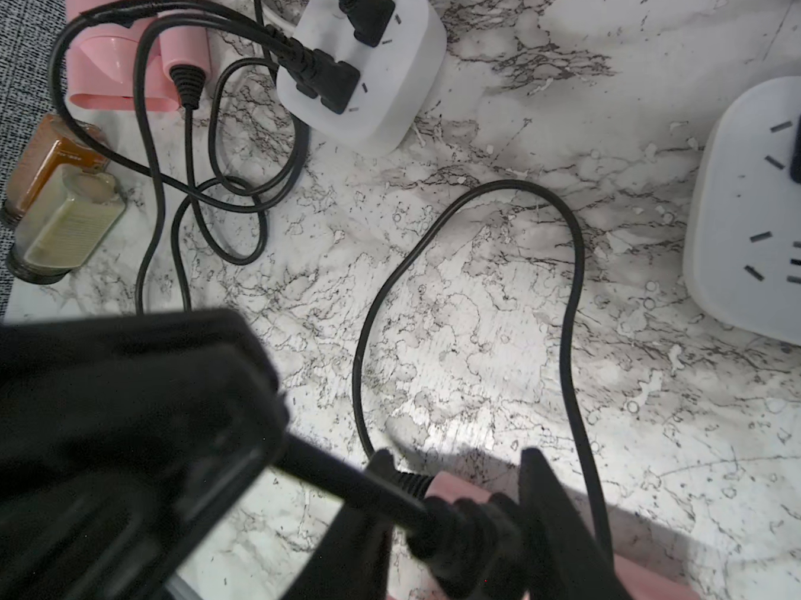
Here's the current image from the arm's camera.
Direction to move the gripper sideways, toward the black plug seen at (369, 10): left.
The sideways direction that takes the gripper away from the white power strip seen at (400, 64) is right.
